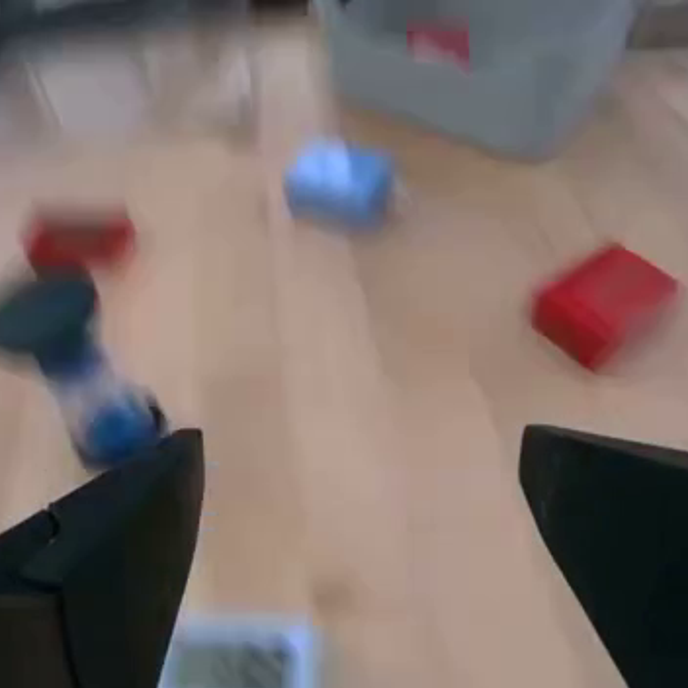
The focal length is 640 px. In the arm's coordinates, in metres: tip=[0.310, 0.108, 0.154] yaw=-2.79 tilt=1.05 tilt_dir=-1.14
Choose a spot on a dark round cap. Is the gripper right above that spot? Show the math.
Dark round cap: at (36, 321)
Spot straight below the gripper: (396, 680)
Gap right in the image ≈ -0.126 m
Gap up in the image ≈ 0.108 m
Image right, in the arm's axes = (cos(yaw), sin(yaw)) = (cos(-2.79), sin(-2.79)) = (-0.939, -0.344)
Image up, in the arm's axes = (-sin(yaw), cos(yaw)) = (0.344, -0.939)
Move = gap right · image right + gap up · image up = -0.126 · (-0.939, -0.344) + 0.108 · (0.344, -0.939) = (0.155, -0.058) m
New position = tip + move = (0.310, 0.108) + (0.155, -0.058) = (0.465, 0.050) m
Distance to move = √(0.155² + (-0.058)²) = 0.165 m
Lined up (within 0.02 m)? 0.165 ≥ 0.02, so no
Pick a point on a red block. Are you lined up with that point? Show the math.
Red block: at (601, 303)
Spot straight below the gripper: (396, 680)
Gap right in the image ≈ 0.113 m
Gap up in the image ≈ 0.158 m
Image right, in the arm's axes = (cos(yaw), sin(yaw)) = (cos(-2.79), sin(-2.79)) = (-0.939, -0.344)
Image up, in the arm's axes = (-sin(yaw), cos(yaw)) = (0.344, -0.939)
Move = gap right · image right + gap up · image up = 0.113 · (-0.939, -0.344) + 0.158 · (0.344, -0.939) = (-0.052, -0.187) m
New position = tip + move = (0.310, 0.108) + (-0.052, -0.187) = (0.258, -0.079) m
Distance to move = √((-0.052)² + (-0.187)²) = 0.194 m
Lined up (within 0.02 m)? 0.194 ≥ 0.02, so no
